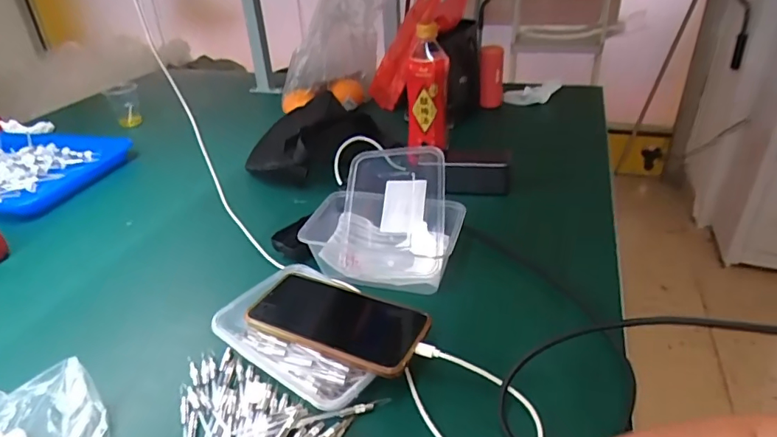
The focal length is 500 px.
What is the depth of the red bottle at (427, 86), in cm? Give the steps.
Endpoints: (428, 22), (425, 145)
True size ≈ 18.8 cm
Size in pixels = sqrt((428 - 425)^2 + (145 - 22)^2) = 123 px
Depth = focal length * true size / size in pixels = 500 * 18.8 / 123 = 76.4 cm
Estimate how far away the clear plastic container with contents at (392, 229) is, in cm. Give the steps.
Endpoints: (298, 233), (460, 232)
True size ≈ 19.2 cm
Size in pixels = sqrt((460 - 298)^2 + (233 - 232)^2) = 162 px
Depth = focal length * true size / size in pixels = 500 * 19.2 / 162 = 59.3 cm
